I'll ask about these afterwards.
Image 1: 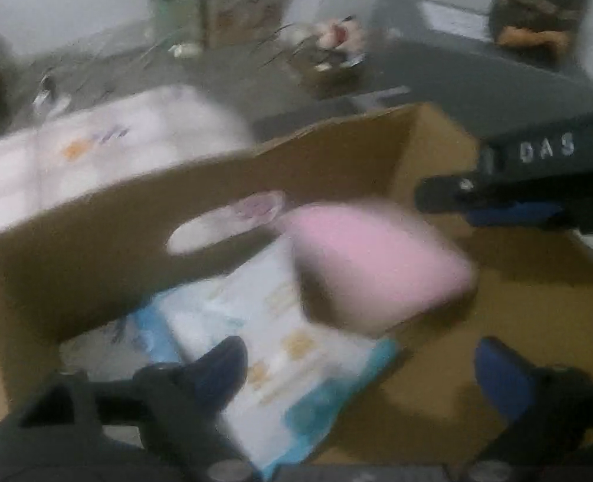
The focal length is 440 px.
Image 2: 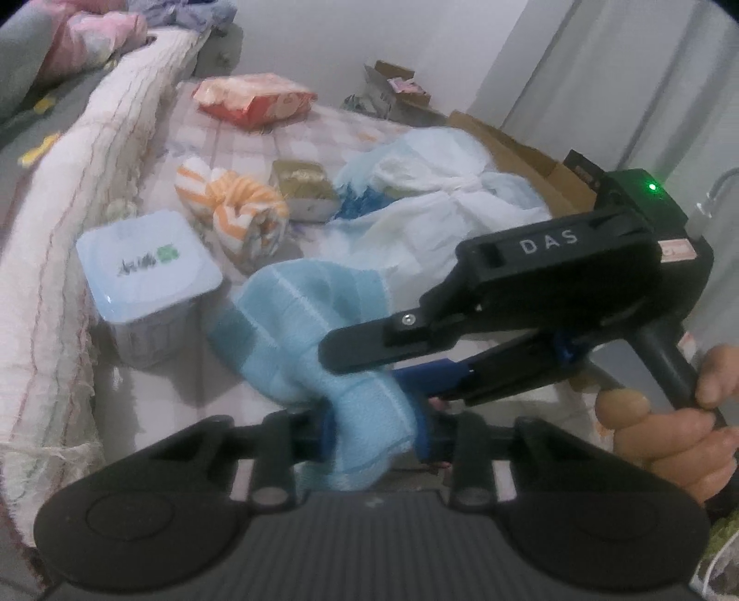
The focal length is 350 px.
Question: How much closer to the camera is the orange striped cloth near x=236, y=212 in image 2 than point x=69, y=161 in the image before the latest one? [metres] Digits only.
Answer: 0.151

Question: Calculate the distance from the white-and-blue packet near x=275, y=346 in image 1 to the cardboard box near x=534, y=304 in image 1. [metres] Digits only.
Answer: 0.153

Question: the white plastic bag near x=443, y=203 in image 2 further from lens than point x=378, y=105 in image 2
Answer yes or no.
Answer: No.

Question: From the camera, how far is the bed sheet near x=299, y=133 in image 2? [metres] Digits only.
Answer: 0.443

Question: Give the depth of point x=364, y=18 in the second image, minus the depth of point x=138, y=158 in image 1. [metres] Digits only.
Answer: 1.010

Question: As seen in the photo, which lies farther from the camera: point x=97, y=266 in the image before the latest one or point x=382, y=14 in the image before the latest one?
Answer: point x=382, y=14 in the image before the latest one

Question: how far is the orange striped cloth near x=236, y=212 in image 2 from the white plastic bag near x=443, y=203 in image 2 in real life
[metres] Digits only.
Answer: 0.154

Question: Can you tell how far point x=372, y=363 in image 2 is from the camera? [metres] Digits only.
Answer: 0.132

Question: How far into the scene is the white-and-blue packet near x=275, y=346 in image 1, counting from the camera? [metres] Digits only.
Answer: 0.234

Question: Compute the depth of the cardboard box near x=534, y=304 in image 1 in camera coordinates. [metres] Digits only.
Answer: 0.232

